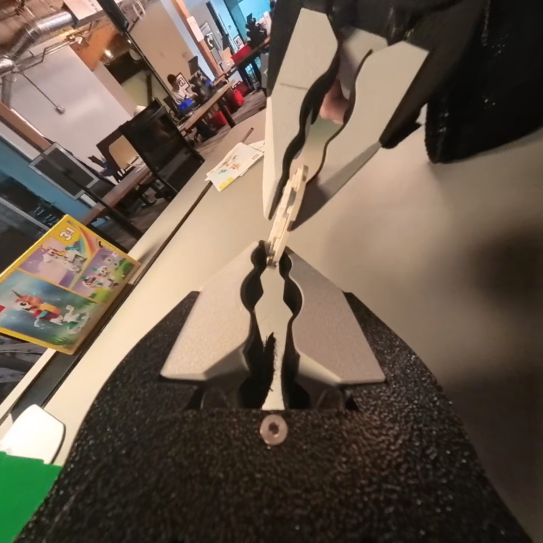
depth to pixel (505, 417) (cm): 10.8
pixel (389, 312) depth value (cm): 16.4
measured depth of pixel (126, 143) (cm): 226.8
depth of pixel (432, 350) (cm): 13.8
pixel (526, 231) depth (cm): 14.9
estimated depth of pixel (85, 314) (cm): 39.5
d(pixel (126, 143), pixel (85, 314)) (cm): 256.8
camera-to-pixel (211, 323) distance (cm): 8.0
